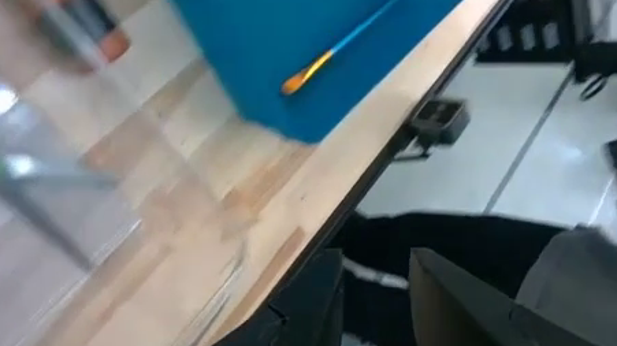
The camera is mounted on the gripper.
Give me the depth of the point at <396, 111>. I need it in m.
Roughly 0.458 meters
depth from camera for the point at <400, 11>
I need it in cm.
Roughly 41.2 centimeters
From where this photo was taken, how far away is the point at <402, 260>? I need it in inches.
Roughly 38.2 inches
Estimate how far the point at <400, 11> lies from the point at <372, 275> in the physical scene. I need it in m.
Roughly 0.764 meters
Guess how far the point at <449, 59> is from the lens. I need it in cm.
Roughly 50.8 centimeters
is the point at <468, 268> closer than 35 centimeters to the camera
No
